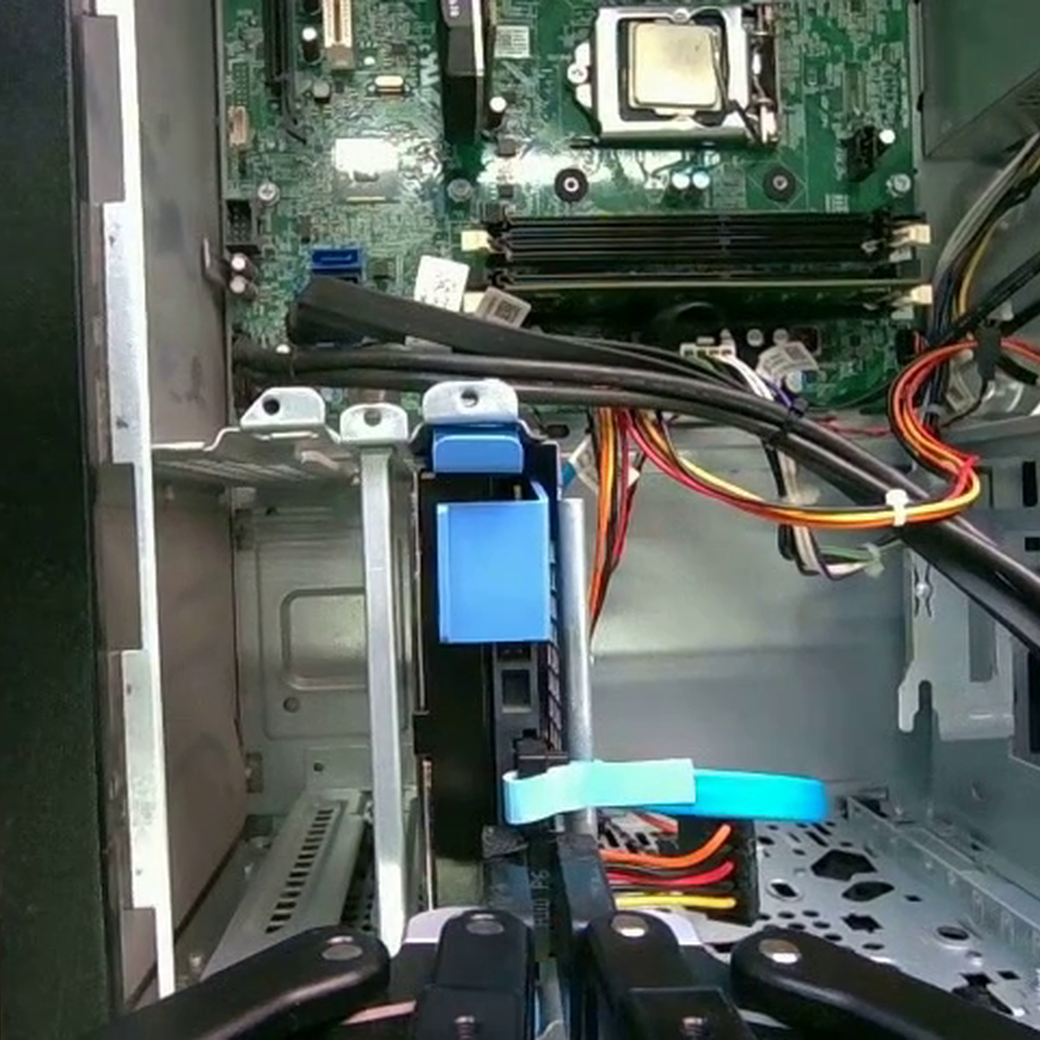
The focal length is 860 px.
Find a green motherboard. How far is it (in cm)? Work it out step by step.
Position in the image: (349, 163)
Opposite edges: (226, 174), (912, 161)
Apparent size = sqrt((912 - 226)**2 + (174 - 161)**2) = 686 px
Actual size ~ 24.5 cm
Distance from the camera = focal length * actual size / apparent size = 860 * 24.5 / 686 = 30.7 cm
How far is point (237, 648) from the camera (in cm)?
30.6
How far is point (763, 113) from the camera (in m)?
0.300
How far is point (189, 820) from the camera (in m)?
0.231
